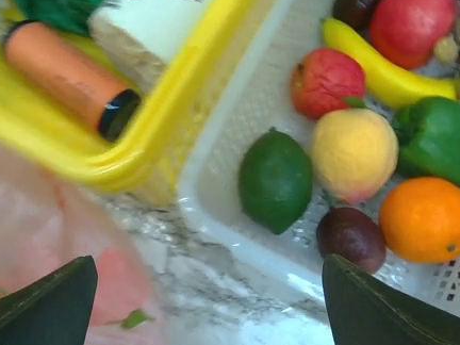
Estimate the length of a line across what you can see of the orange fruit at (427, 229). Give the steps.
Actual size ≈ 7.2 cm
Opposite edges: (427, 177), (427, 263)
Size in the image = 263 - 177 = 86 px
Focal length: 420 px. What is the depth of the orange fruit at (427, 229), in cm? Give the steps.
Depth = focal length × actual size / size in the image = 420 × 7.2 / 86 = 35.2 cm
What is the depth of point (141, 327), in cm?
28.4
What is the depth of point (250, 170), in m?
0.353
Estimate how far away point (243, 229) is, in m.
0.405
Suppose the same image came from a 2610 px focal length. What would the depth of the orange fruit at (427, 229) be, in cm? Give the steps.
Depth = focal length × actual size / size in the image = 2610 × 7.2 / 86 = 218.5 cm
